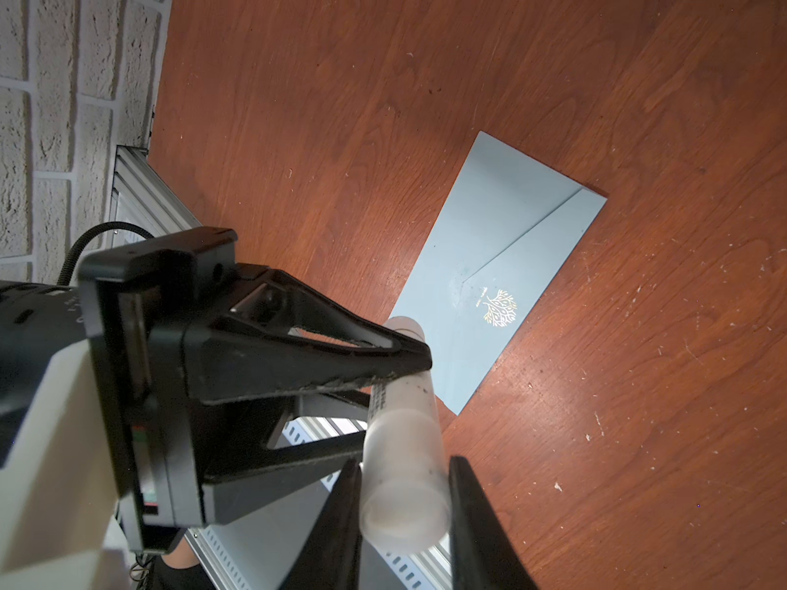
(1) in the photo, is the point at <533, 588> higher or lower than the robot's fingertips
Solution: Lower.
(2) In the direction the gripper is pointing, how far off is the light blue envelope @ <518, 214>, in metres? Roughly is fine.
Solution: Roughly 0.20 m.
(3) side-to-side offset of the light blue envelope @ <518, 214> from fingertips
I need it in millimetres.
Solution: Right: 96 mm.
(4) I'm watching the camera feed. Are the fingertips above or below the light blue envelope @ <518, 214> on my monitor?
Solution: Below.
